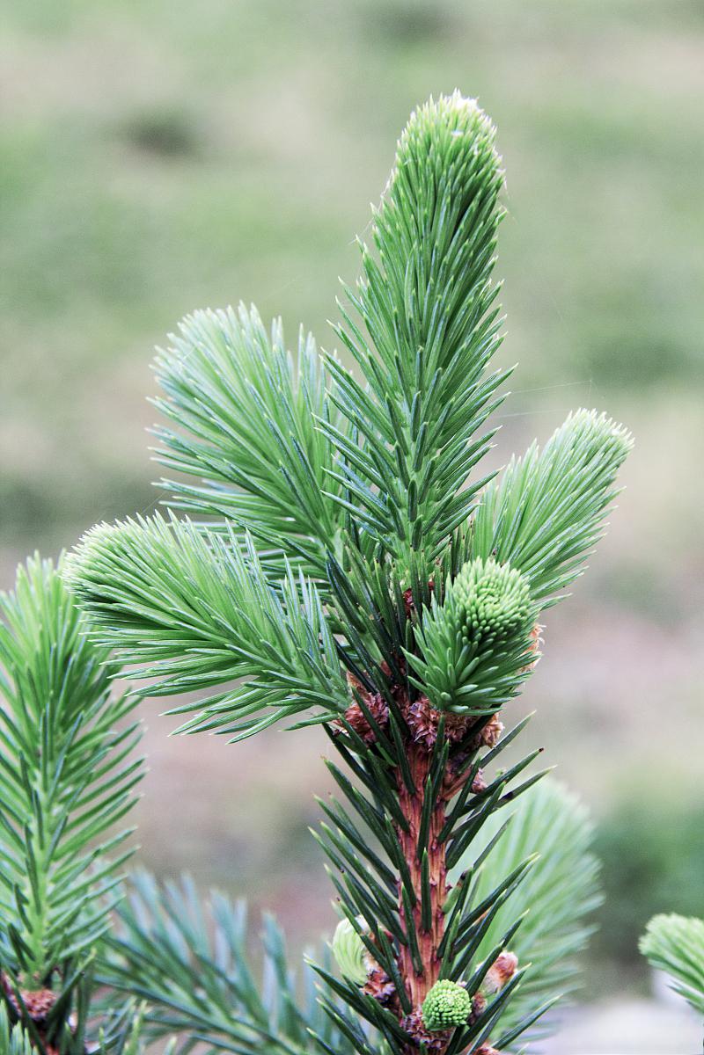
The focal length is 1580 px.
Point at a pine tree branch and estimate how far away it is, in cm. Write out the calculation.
Location: (422, 333)
Endpoints: (401, 561), (456, 93)
Size in the image = sqrt((456 - 401)^2 + (561 - 93)^2) = 471 px
True size ≈ 7.3 cm
Distance = focal length * true size / size in the image = 1580 * 7.3 / 471 = 24.5 cm
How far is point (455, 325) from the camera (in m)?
0.243
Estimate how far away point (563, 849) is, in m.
0.313
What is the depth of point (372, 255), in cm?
24.6
